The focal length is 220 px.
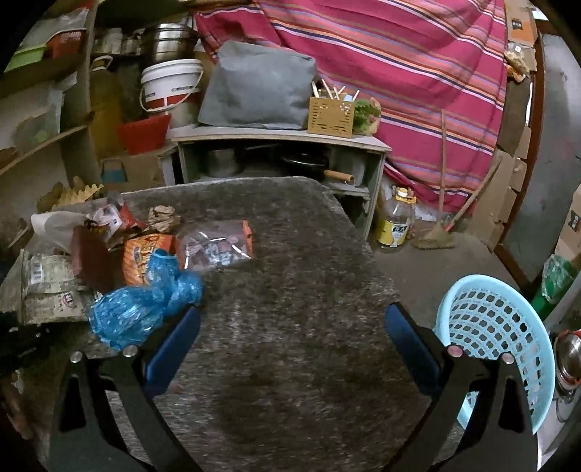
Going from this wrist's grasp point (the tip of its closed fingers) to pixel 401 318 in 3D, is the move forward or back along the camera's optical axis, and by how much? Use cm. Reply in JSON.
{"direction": "back", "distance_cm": 4.0}

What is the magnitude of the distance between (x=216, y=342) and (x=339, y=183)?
756mm

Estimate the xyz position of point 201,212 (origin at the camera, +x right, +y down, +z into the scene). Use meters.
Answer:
(-0.147, -0.043, 0.345)

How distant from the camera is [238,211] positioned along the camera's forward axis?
1.149 ft

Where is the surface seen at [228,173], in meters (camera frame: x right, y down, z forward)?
(-0.253, -0.268, 0.858)

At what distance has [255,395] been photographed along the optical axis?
13.8 centimetres

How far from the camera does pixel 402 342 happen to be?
85 millimetres

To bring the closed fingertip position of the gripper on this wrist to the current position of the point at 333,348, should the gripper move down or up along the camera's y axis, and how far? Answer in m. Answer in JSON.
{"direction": "down", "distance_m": 0.058}

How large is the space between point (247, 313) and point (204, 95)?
1.03 m

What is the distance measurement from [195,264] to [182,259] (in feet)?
0.06

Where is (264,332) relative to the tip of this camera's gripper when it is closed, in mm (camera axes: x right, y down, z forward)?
(-24, 46, 56)

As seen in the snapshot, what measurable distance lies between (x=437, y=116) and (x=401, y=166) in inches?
15.48

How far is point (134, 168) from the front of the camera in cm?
61.4

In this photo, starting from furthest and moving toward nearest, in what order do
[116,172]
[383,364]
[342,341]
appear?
1. [116,172]
2. [342,341]
3. [383,364]

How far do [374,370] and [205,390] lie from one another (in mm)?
137

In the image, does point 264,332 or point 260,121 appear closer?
point 264,332

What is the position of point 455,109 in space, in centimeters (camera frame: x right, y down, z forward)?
(95.2, -75.1, 86.3)

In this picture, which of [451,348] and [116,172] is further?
[116,172]

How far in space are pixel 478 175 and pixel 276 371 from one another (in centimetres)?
163.1

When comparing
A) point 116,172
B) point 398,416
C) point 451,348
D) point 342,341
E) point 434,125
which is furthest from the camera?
point 434,125

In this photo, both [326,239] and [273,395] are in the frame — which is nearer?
[273,395]

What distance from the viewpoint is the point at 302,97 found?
66.5 cm

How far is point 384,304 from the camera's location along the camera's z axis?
20.9 centimetres

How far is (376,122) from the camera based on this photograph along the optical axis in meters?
0.83

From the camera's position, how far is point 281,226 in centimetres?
31.7

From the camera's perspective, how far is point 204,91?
818mm

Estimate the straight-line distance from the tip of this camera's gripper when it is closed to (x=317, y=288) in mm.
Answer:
105
